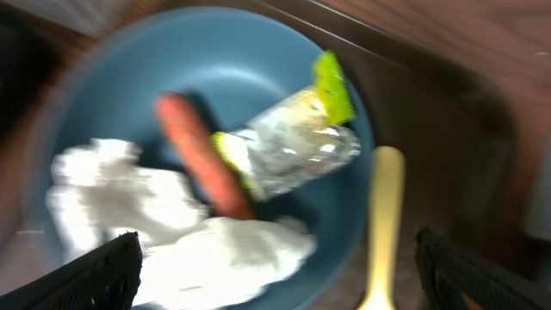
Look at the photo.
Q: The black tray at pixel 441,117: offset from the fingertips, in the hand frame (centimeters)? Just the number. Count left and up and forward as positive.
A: -13, 1, 14
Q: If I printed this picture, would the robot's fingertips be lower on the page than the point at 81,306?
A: no
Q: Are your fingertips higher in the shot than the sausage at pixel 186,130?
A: no
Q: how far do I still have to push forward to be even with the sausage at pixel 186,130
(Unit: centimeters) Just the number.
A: 11
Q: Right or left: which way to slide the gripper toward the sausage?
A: left
